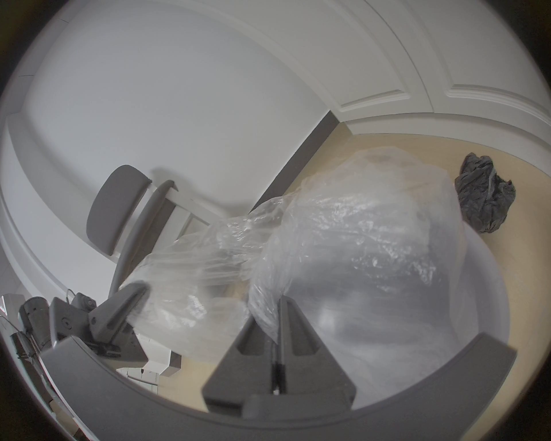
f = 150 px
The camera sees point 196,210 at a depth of 0.316 metres.
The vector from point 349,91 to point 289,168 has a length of 0.472 metres.
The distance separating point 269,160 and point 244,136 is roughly 0.173 metres.
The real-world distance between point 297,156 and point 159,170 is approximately 0.720 metres.
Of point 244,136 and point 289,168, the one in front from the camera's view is point 244,136.
